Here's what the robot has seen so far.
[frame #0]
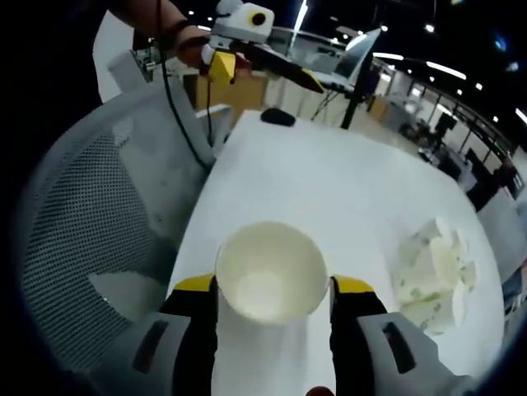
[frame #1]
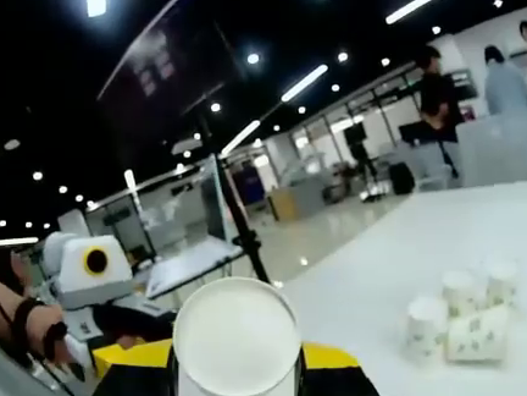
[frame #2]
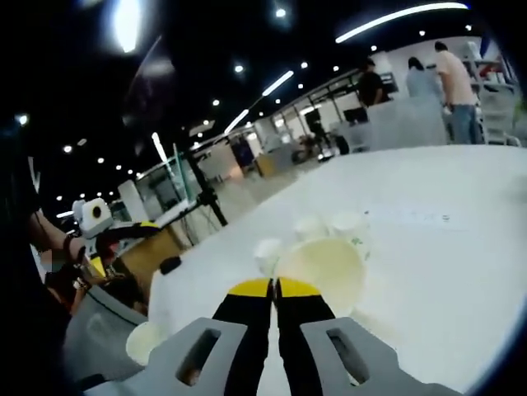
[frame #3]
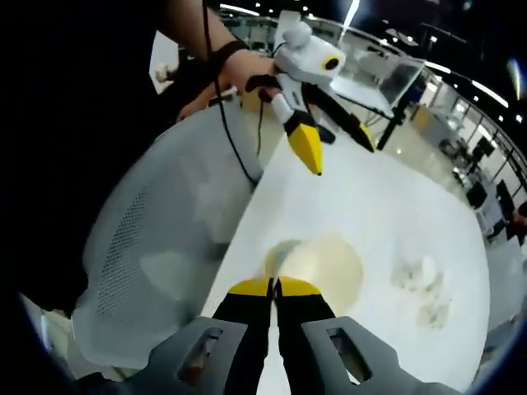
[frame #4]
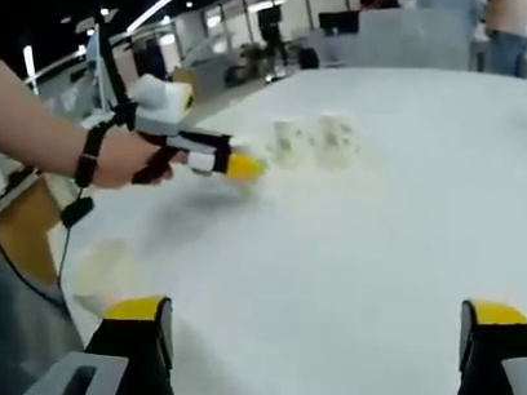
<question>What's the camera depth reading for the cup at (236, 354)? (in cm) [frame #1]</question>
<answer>About 8.6cm</answer>
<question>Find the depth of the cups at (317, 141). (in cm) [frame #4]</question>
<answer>About 39.9cm</answer>
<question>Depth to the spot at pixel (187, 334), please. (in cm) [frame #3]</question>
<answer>About 4.6cm</answer>
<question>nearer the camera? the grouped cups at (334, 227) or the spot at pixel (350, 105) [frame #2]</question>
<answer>The grouped cups at (334, 227)</answer>
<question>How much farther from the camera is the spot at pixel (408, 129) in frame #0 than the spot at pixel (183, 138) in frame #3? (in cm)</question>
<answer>317.1cm</answer>
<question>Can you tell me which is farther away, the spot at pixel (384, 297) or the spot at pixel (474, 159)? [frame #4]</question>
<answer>The spot at pixel (474, 159)</answer>
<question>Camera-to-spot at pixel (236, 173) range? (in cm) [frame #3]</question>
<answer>About 31.2cm</answer>
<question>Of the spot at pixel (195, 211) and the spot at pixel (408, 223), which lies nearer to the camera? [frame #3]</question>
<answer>The spot at pixel (195, 211)</answer>
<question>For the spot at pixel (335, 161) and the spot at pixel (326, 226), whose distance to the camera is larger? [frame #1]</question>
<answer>The spot at pixel (335, 161)</answer>
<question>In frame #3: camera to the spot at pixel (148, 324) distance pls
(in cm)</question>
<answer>About 14.2cm</answer>
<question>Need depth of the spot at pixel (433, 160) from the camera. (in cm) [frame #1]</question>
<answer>About 334.1cm</answer>
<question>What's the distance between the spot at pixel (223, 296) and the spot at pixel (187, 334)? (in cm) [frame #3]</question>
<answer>About 20.2cm</answer>
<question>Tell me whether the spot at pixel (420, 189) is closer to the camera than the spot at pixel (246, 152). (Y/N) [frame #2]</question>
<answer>Y</answer>
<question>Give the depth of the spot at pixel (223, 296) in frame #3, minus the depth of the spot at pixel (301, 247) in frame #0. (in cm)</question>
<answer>10.8cm</answer>
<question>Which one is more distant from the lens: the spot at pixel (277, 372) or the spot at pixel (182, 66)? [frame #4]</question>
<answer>The spot at pixel (182, 66)</answer>
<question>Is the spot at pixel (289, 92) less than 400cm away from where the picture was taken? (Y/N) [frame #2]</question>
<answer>N</answer>
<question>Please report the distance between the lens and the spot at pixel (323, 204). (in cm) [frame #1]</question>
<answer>About 524.7cm</answer>
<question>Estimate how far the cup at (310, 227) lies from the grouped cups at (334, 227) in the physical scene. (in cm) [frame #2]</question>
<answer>About 4.5cm</answer>
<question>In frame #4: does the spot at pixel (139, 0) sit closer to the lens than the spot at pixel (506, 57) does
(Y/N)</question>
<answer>N</answer>
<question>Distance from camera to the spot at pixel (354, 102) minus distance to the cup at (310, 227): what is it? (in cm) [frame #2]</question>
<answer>About 421.9cm</answer>
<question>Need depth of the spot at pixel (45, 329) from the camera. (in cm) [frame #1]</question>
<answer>About 17.4cm</answer>
